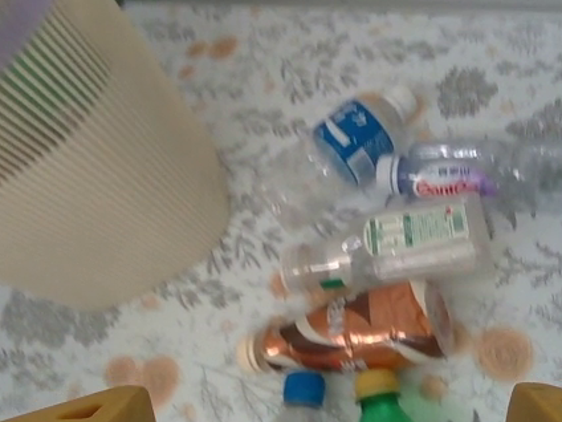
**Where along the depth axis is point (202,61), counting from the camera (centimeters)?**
about 65.9 centimeters

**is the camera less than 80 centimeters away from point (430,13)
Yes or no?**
yes

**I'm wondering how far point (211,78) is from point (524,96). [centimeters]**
about 35.6 centimeters

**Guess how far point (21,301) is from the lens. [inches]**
about 22.7 inches

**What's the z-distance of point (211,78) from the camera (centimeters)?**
about 63.6 centimeters

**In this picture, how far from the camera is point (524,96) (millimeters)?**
about 457 millimeters

